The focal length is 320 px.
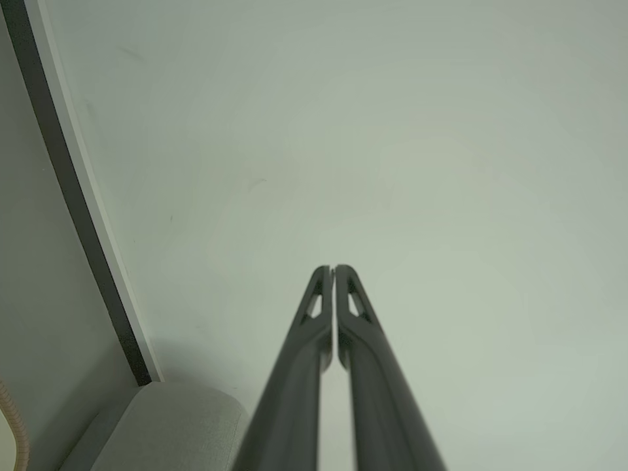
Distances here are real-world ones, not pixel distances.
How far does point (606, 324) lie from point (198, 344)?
3.107 feet

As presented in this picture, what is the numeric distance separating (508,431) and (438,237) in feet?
2.20

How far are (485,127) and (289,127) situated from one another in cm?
32.9

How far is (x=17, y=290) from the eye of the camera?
512 mm

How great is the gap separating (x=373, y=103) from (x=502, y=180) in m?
0.27

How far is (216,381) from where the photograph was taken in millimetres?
818

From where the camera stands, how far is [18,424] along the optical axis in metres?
0.35

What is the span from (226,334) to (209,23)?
2.014 feet

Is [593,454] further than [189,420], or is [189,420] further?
[593,454]

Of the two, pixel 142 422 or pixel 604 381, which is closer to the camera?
pixel 142 422

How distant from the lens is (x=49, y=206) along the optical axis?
1.892ft

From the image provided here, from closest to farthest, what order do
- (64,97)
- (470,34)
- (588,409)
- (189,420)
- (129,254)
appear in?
(470,34)
(64,97)
(189,420)
(129,254)
(588,409)

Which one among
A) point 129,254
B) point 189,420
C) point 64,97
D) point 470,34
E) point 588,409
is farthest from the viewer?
point 588,409

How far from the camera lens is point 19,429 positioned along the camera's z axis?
13.68 inches

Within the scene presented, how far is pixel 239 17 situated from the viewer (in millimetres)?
484

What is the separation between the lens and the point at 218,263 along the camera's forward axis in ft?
2.19

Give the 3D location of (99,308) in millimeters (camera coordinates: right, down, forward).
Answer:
(-474, 161, 702)

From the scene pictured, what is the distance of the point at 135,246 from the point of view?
66.1 cm

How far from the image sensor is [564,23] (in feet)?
1.50

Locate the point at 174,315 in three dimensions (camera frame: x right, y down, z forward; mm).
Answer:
(-321, 185, 733)

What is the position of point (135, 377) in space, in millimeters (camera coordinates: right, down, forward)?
(-465, 370, 818)

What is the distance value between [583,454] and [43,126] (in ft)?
5.07

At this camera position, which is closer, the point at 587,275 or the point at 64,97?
the point at 64,97
